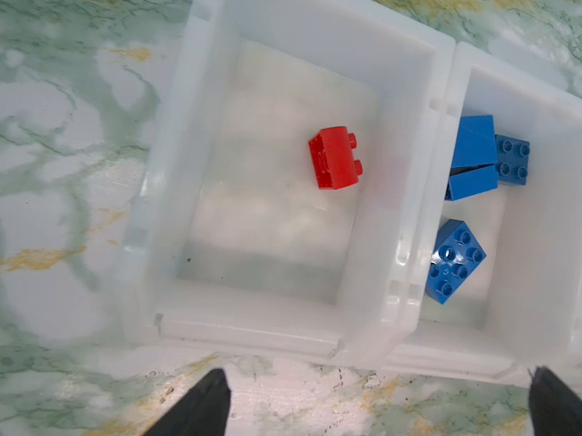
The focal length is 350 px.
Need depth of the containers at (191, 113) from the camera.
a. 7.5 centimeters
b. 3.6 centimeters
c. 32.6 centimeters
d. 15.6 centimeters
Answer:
d
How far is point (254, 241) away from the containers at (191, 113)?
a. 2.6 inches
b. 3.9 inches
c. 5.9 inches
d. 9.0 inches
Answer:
b
